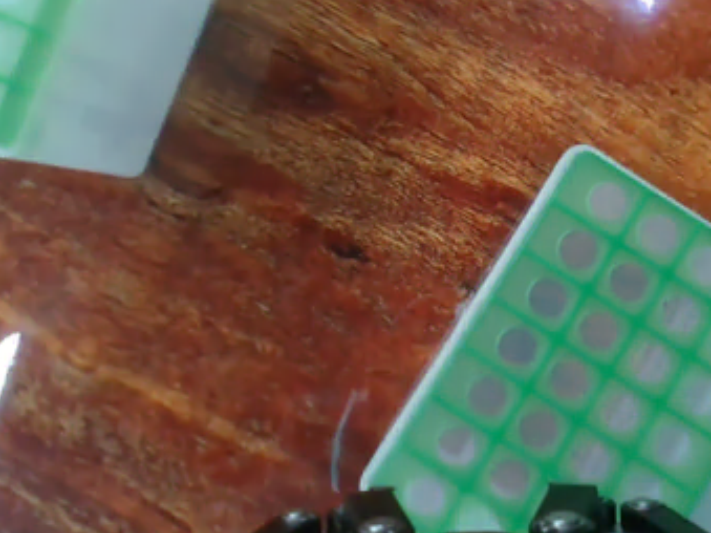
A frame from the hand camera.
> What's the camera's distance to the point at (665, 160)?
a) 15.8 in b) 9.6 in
a) 15.8 in
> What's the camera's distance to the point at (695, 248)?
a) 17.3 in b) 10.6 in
b) 10.6 in
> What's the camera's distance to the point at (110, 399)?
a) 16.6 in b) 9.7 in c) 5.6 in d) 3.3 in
a) 16.6 in
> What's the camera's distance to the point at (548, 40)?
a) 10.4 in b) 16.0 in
b) 16.0 in
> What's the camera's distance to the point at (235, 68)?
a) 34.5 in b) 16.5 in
b) 16.5 in
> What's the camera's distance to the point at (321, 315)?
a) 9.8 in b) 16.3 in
b) 16.3 in
